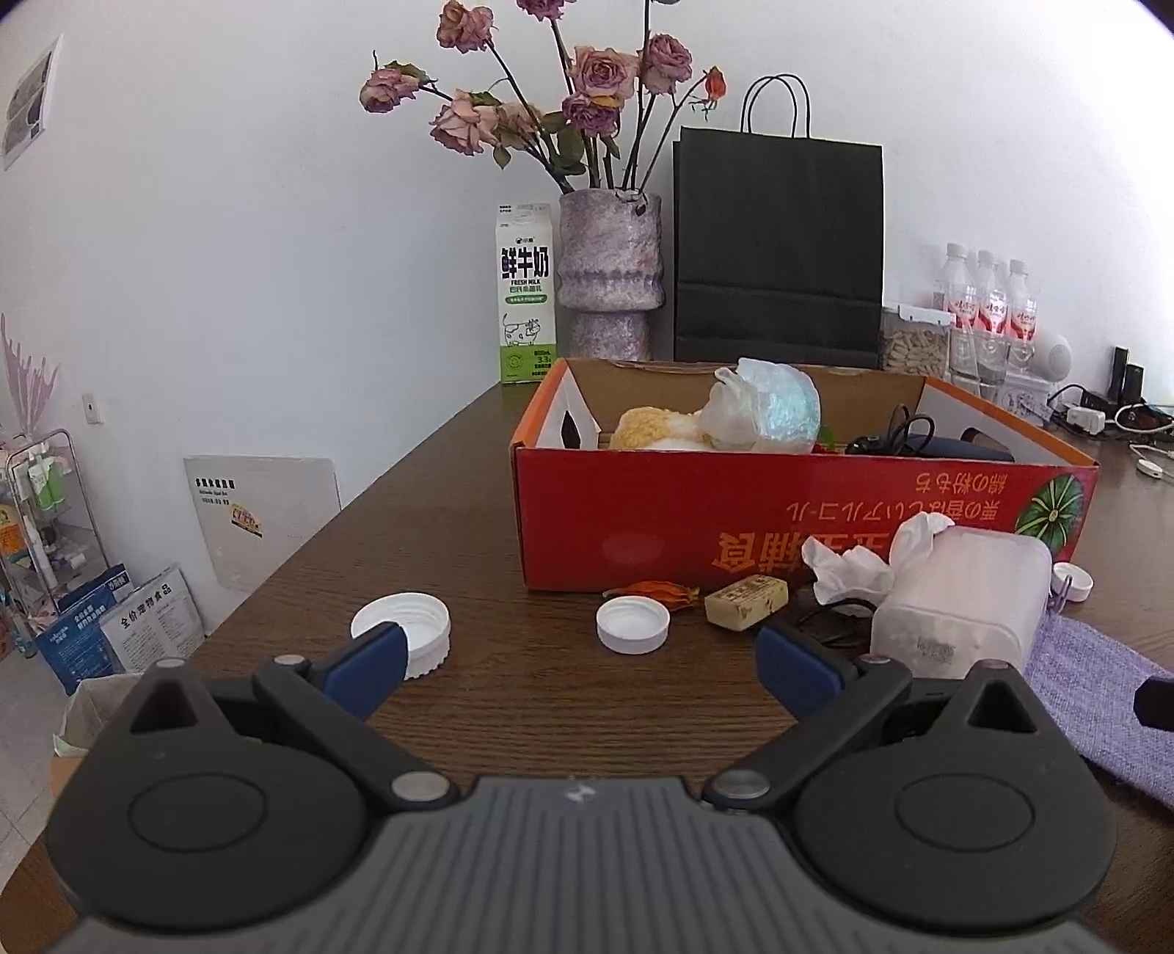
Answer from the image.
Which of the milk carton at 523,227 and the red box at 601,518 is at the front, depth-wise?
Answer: red box
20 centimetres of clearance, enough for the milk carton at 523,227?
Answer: yes
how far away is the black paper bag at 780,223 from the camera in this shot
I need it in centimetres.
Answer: 56.1
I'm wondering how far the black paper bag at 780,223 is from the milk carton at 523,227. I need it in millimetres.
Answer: 310
